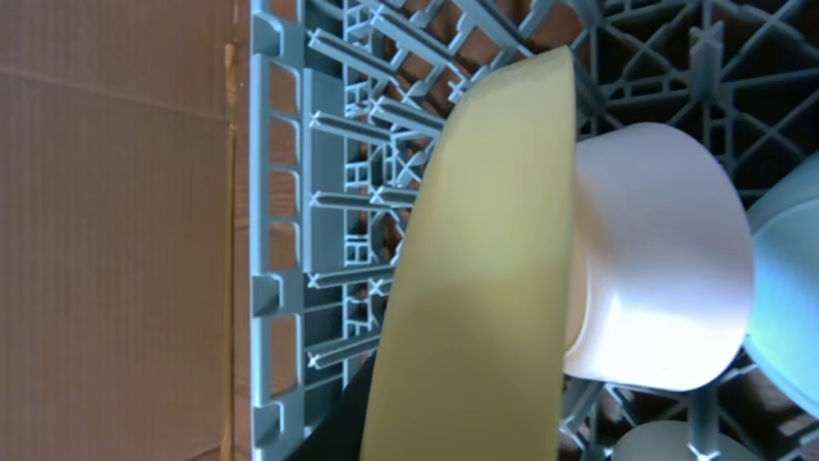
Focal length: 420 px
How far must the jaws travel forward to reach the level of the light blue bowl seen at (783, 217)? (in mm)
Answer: 60 mm
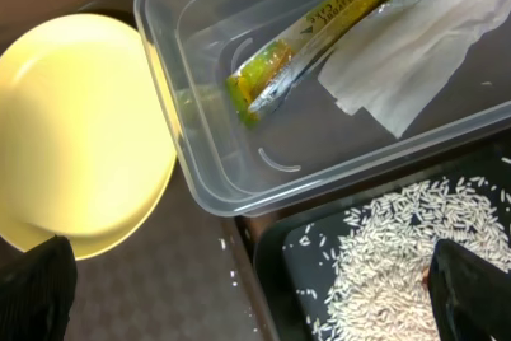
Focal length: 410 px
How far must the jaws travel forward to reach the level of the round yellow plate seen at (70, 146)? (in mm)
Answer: 216 mm
